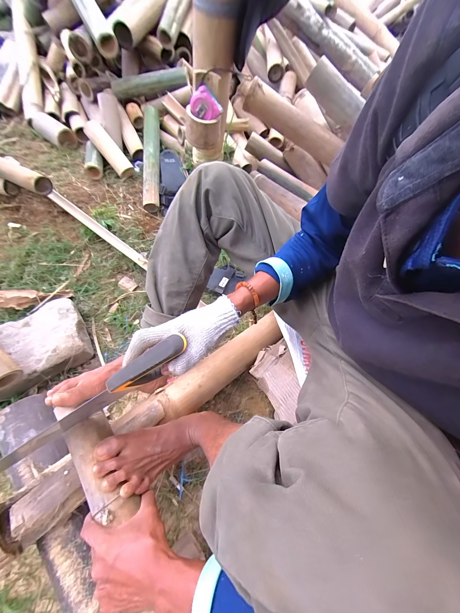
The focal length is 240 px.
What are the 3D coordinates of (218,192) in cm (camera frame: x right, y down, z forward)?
(-2.0, -20.0, 41.1)

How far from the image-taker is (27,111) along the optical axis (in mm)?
938

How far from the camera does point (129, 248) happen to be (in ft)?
2.573

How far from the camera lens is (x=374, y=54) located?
107.8 cm

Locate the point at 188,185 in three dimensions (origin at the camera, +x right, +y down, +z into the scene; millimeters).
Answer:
(-76, -224, 434)

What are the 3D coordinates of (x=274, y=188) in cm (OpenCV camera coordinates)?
(15.7, -41.9, 83.4)

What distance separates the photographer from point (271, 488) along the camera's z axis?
0.488 feet

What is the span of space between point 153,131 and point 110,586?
4.008ft

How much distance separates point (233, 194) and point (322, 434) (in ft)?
1.257

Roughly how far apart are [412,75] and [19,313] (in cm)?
92.4

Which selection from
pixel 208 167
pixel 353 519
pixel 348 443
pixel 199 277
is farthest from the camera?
pixel 199 277

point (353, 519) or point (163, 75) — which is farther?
point (163, 75)

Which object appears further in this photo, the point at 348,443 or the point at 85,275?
the point at 85,275

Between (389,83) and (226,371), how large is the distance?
1.754 ft

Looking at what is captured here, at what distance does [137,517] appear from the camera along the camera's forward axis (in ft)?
1.173

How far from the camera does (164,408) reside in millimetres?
498

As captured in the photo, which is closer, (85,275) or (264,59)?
(85,275)

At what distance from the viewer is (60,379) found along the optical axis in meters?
0.623

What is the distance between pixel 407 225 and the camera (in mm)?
155

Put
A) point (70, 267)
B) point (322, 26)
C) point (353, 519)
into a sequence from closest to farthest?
point (353, 519) → point (70, 267) → point (322, 26)

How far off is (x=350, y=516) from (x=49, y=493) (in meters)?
0.499

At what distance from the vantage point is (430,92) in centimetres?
17.6

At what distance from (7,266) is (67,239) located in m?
0.183
